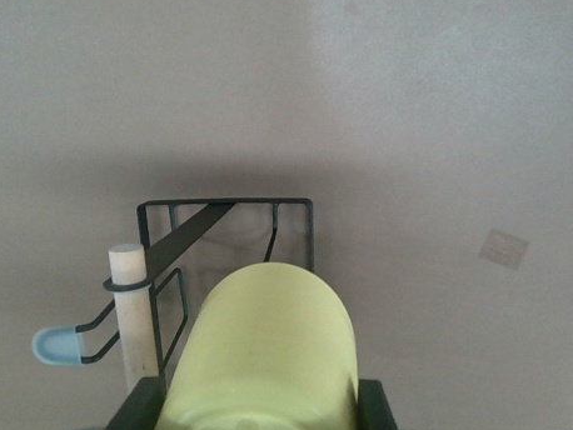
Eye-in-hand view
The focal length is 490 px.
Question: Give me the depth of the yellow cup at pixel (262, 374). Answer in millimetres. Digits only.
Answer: 126

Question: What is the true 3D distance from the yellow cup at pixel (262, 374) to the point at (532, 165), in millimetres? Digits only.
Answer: 283

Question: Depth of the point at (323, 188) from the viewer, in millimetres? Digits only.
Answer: 354

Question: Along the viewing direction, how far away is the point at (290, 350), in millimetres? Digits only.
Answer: 139

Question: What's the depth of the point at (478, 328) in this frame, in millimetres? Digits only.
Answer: 362

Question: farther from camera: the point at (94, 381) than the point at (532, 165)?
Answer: yes

